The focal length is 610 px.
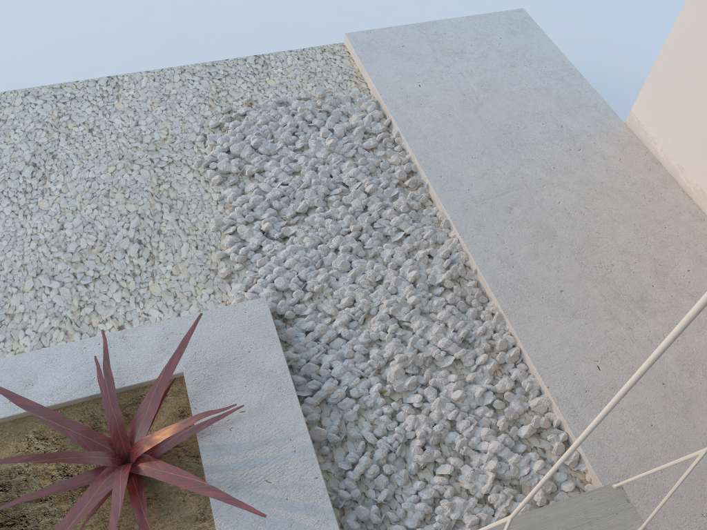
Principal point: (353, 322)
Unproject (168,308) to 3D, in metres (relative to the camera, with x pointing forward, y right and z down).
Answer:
(2.27, -0.69, -0.05)

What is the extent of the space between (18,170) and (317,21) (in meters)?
2.78

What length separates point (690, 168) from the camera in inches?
104

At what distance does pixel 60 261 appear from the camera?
2365 mm

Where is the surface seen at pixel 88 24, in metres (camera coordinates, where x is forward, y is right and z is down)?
(4.39, -1.91, -2.15)

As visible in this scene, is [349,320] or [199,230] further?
[199,230]

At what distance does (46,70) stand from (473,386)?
12.1 feet

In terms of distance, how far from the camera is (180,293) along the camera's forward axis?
2.31 meters

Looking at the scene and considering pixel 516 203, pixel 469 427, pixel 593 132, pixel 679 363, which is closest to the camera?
pixel 469 427

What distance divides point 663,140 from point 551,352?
1285 millimetres

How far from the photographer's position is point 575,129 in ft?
9.50

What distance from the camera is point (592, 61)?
4.45m

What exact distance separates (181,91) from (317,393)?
1.81 meters

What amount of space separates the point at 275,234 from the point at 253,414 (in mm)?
849

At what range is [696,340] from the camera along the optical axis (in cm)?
224

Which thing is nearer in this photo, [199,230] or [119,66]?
[199,230]

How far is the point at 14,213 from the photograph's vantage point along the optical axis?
98.0 inches

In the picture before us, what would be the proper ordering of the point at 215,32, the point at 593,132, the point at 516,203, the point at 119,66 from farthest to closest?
1. the point at 215,32
2. the point at 119,66
3. the point at 593,132
4. the point at 516,203

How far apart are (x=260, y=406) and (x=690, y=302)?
167 centimetres

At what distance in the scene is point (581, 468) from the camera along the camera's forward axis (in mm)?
1974

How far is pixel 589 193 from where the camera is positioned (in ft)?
8.70

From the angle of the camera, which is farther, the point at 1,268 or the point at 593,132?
the point at 593,132

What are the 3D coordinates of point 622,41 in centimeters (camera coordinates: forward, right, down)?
(462, 204, -213)
